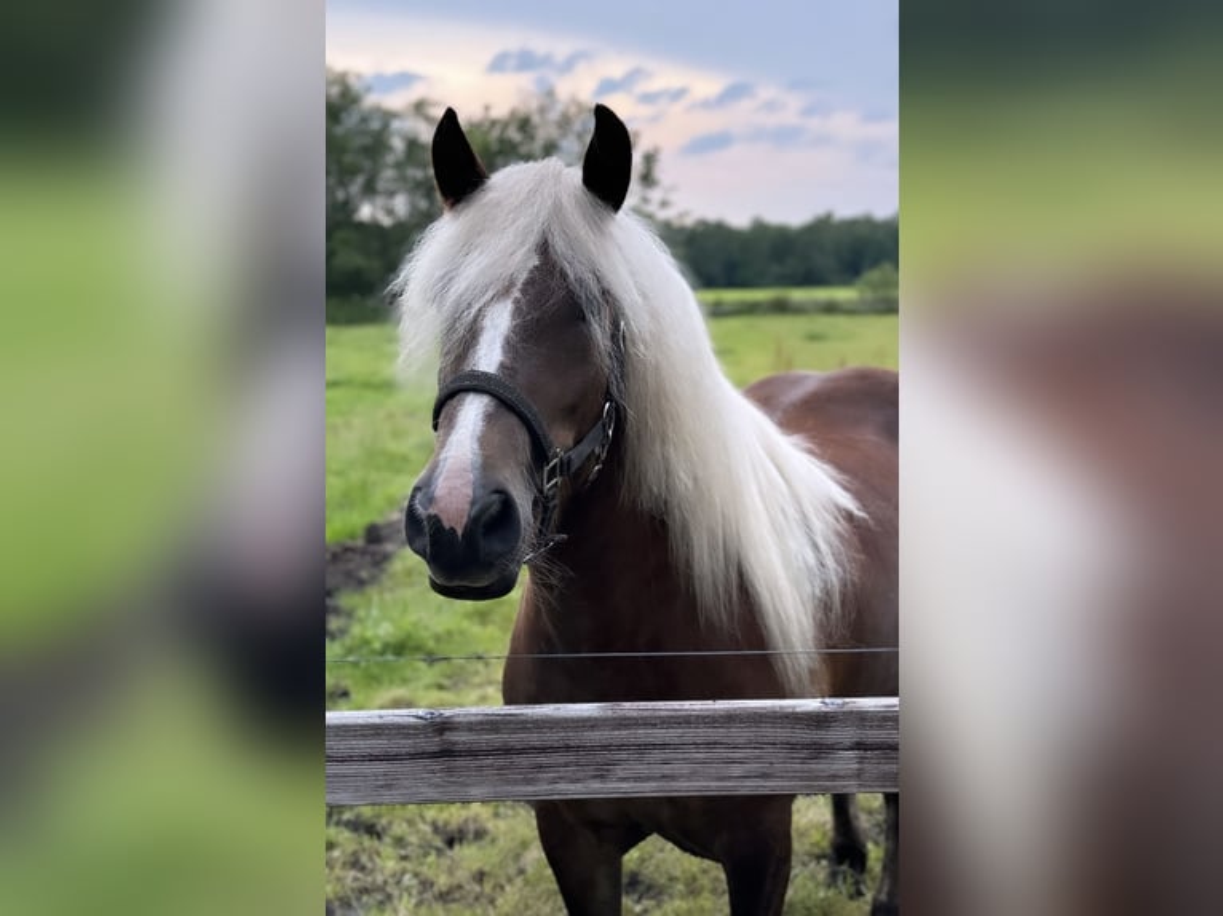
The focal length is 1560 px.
From this photo, how wide is the wooden fence rail (meters)?
0.12
Depth of the wooden fence rail from the viewer (meters)?
2.13
